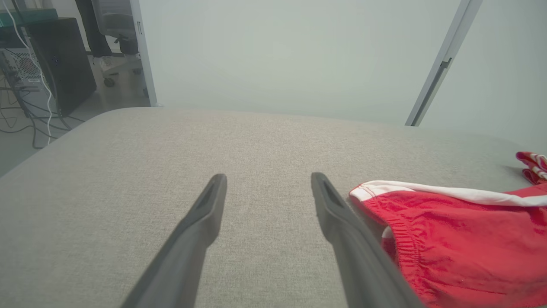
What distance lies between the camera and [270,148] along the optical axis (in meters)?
0.343

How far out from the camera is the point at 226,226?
0.707ft

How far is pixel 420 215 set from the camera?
208 millimetres

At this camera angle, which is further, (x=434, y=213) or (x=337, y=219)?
(x=434, y=213)

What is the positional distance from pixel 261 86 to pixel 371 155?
509 mm

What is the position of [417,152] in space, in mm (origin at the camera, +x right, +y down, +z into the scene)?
(257, -3, 373)

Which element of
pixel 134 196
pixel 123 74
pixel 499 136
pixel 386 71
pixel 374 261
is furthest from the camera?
pixel 123 74

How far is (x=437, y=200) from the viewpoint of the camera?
0.761 feet

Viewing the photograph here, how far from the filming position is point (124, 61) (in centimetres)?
189.5

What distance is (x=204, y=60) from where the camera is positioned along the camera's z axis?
70.2 centimetres

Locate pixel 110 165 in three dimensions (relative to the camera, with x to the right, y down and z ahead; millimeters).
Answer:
(-220, 15, 278)

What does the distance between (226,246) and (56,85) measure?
1.242 m

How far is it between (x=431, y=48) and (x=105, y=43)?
2354 millimetres

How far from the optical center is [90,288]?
159mm

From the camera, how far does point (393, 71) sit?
2.381 ft

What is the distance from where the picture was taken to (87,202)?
0.738 ft

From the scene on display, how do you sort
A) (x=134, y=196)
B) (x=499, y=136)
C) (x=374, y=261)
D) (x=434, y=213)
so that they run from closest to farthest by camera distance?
1. (x=374, y=261)
2. (x=434, y=213)
3. (x=134, y=196)
4. (x=499, y=136)

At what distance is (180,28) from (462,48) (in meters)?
0.912

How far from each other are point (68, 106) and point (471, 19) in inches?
67.32

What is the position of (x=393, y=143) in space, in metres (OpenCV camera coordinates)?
(0.225, -0.019, 0.396)

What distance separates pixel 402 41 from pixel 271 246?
0.775m

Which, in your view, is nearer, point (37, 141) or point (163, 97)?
point (163, 97)

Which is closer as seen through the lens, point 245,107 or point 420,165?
point 420,165
